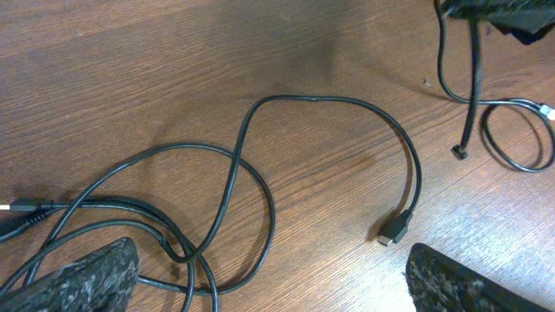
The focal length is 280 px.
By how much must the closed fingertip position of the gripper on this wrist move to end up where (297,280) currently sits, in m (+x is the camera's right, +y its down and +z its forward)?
(0.020, 0.089, 0.182)

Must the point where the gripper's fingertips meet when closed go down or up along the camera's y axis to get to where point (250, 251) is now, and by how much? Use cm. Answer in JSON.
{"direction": "down", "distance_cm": 6.0}

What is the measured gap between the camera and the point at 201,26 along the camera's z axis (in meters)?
0.339

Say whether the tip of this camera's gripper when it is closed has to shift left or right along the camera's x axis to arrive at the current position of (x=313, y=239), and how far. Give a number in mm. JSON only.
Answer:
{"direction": "right", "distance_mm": 38}

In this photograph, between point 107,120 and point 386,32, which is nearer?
point 107,120

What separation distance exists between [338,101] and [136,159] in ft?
0.779

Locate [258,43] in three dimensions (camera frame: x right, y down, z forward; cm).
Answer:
(-2.4, -14.0, 34.8)

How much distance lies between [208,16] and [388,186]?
30.0cm

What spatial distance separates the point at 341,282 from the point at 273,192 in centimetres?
11.5

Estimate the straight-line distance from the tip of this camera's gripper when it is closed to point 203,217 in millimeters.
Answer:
196

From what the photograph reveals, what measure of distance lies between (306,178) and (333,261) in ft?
0.295

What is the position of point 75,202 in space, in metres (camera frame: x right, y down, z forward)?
(-0.178, 0.040, 0.246)

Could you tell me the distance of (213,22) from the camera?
344 mm

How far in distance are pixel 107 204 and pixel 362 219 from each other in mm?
257

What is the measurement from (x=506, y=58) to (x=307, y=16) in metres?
0.330

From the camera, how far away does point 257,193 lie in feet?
0.966

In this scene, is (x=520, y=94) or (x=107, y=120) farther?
(x=520, y=94)

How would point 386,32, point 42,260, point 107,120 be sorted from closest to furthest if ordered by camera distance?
point 42,260 < point 107,120 < point 386,32

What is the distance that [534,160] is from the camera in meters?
0.390

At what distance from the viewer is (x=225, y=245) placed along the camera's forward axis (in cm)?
27.3

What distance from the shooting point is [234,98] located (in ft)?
1.050

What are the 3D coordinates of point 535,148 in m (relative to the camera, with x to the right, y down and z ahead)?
(0.366, -0.011, 0.397)

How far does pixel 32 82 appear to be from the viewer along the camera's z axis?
10.97 inches

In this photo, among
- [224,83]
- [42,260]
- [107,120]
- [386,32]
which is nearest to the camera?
[42,260]

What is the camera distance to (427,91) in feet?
1.264

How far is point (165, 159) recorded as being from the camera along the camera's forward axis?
28.4 cm

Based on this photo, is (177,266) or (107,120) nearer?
(177,266)
